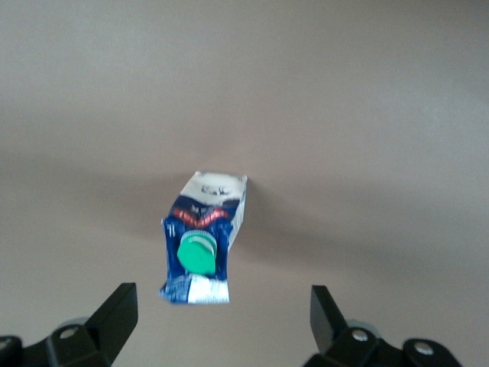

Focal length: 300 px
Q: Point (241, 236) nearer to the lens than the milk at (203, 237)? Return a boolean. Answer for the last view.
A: False
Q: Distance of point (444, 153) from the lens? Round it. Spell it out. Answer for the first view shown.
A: Forty centimetres
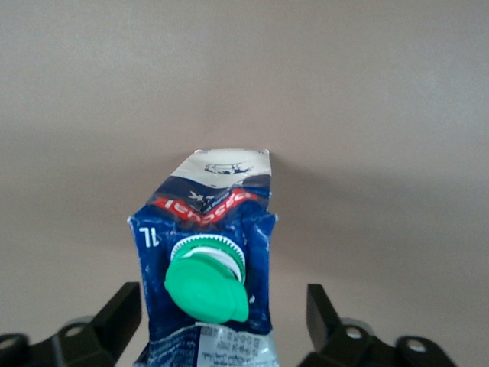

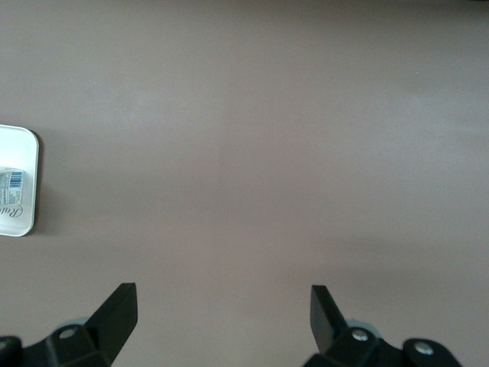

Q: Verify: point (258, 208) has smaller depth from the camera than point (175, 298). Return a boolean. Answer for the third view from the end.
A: False
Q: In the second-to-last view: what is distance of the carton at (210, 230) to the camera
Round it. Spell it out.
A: Twelve centimetres
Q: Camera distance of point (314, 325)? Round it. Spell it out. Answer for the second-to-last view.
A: Thirteen centimetres
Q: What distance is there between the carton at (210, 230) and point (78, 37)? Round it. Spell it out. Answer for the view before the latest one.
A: Twenty-six centimetres
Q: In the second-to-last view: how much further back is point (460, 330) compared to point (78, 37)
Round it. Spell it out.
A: Six centimetres
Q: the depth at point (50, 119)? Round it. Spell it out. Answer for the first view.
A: Forty-two centimetres
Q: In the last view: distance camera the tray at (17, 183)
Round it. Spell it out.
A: Fifty-eight centimetres
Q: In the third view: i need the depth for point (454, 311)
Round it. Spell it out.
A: Sixty centimetres
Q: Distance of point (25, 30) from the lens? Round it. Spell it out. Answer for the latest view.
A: Fifty-six centimetres
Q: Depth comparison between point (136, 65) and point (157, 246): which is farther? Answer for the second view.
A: Point (136, 65)
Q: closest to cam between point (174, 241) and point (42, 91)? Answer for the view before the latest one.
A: Point (174, 241)
